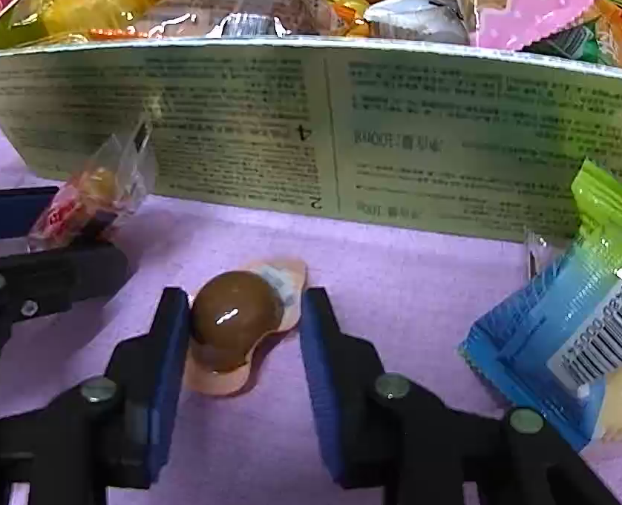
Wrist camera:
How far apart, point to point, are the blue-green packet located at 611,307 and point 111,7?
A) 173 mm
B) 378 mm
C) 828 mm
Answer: A
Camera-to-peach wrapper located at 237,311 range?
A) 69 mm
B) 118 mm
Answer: B
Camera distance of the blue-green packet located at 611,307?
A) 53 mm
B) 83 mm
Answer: B
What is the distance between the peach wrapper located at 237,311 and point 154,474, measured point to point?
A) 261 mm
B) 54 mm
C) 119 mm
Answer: B
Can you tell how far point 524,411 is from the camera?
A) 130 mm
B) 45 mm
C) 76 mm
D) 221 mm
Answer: C
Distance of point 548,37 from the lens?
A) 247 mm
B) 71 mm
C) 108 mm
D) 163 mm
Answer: C
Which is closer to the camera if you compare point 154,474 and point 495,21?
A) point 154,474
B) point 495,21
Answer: A
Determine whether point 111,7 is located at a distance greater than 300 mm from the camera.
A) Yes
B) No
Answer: B
